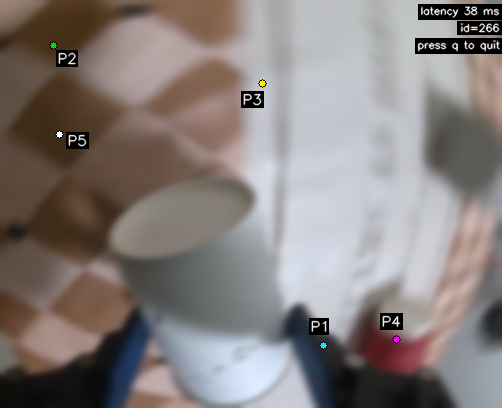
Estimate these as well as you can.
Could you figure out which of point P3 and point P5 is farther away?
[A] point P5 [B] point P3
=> [B] point P3
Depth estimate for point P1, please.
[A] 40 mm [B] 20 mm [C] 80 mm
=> [C] 80 mm
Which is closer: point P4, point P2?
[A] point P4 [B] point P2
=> [B] point P2
